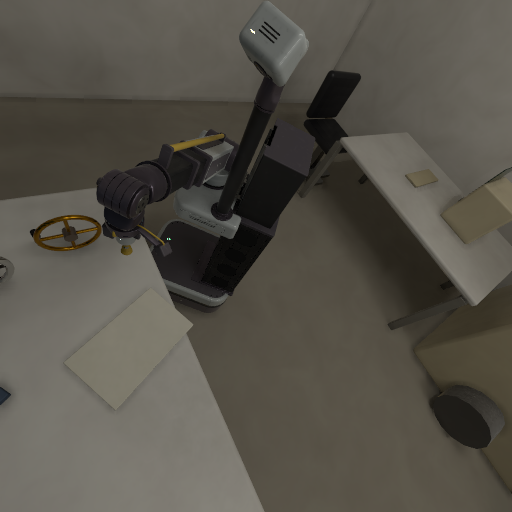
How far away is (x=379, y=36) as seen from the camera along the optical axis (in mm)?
2988

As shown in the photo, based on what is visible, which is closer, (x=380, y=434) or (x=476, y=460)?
(x=380, y=434)

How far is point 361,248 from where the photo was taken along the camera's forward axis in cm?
272.3

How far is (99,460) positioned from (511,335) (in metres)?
2.251

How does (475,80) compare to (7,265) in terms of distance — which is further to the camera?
(475,80)

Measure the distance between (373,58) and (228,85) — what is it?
1703 millimetres

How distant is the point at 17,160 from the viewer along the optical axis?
1888 mm

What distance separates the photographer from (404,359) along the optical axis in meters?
2.234

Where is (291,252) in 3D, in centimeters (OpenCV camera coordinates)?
(31.2, -3.1, 236.8)

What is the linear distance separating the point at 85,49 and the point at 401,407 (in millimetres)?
3646

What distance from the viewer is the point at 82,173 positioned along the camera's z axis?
201.9 centimetres

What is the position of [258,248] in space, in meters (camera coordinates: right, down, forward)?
(0.012, -0.035, 1.250)

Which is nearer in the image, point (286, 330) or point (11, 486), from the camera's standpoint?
point (11, 486)

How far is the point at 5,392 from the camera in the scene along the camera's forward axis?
737 mm

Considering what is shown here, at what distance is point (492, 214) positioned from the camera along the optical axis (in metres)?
1.871

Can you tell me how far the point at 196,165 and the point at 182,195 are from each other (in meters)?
0.395

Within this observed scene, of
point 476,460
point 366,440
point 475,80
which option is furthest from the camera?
point 475,80

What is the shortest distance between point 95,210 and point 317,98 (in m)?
2.141

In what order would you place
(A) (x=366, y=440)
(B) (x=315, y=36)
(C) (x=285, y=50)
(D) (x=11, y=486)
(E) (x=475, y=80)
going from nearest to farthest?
(C) (x=285, y=50) < (D) (x=11, y=486) < (A) (x=366, y=440) < (E) (x=475, y=80) < (B) (x=315, y=36)

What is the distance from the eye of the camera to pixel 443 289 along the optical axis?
2.856 m

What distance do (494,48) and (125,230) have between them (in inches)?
133.03

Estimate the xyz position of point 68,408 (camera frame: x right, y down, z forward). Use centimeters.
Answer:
(-54.7, 44.5, 78.6)

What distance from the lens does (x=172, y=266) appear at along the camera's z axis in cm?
164.1
